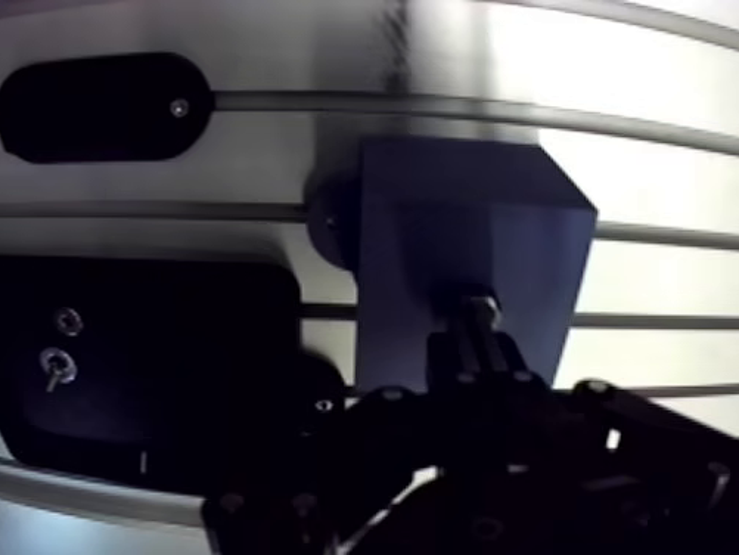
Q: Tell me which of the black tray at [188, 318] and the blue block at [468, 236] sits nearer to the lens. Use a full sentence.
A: The nearer to the camera, of the black tray at [188, 318] and the blue block at [468, 236], is the blue block.
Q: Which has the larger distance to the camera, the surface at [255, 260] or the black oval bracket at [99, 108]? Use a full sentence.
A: Measured from the camera, the farther of the surface at [255, 260] and the black oval bracket at [99, 108] is the surface at [255, 260].
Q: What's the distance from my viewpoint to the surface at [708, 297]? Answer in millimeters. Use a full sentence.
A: The surface at [708, 297] is at a depth of 264 mm.
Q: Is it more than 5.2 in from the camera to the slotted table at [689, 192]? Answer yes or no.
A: yes
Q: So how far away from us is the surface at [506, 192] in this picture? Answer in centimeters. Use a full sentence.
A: The depth of the surface at [506, 192] is 17.4 cm.
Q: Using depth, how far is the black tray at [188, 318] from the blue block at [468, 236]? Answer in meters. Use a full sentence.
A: The Euclidean distance from the black tray at [188, 318] to the blue block at [468, 236] measures 0.155 m.
